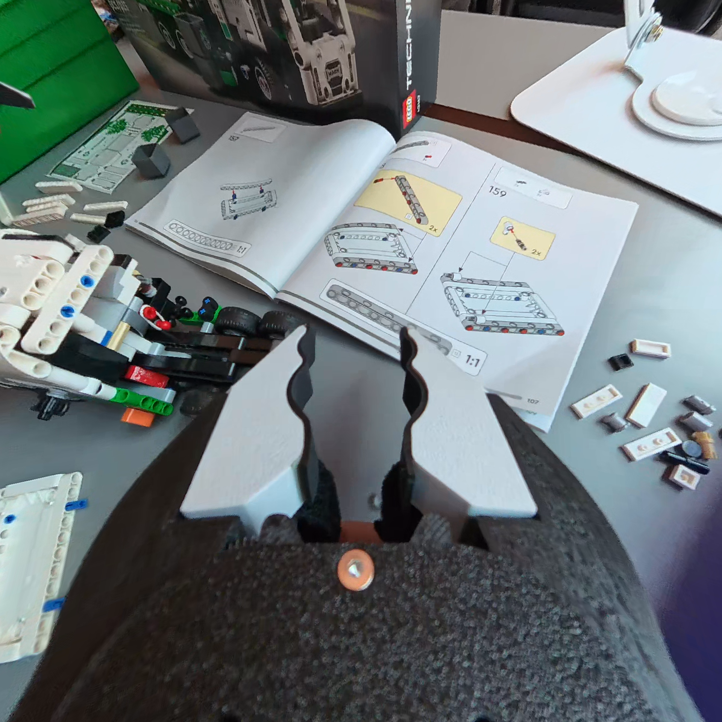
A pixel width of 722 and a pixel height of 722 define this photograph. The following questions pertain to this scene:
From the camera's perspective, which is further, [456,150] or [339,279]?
[456,150]

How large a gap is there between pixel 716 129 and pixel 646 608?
0.326 m

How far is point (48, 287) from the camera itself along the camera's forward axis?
0.128 meters

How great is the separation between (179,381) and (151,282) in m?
0.064

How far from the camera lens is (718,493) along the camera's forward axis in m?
0.138

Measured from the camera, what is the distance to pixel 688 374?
160 mm

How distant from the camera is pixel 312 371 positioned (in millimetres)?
196

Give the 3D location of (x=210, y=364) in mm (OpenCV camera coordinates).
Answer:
(-84, 2, 169)

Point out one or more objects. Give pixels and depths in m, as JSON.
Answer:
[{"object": "panel", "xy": [35, 554], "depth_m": 0.170}, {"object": "truck", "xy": [78, 324], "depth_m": 0.133}]

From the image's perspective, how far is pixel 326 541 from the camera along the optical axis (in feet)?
0.492

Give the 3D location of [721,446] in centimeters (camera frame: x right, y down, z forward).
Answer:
(17.2, 4.1, 14.5)

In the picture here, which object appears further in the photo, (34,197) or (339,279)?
(34,197)

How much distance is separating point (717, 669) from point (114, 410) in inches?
13.01

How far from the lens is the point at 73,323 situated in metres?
0.132

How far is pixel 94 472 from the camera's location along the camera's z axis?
19.1 centimetres

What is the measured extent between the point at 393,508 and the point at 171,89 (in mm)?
533

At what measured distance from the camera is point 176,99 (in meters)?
0.373

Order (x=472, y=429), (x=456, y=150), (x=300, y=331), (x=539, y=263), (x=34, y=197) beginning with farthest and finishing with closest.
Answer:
1. (x=34, y=197)
2. (x=456, y=150)
3. (x=539, y=263)
4. (x=300, y=331)
5. (x=472, y=429)
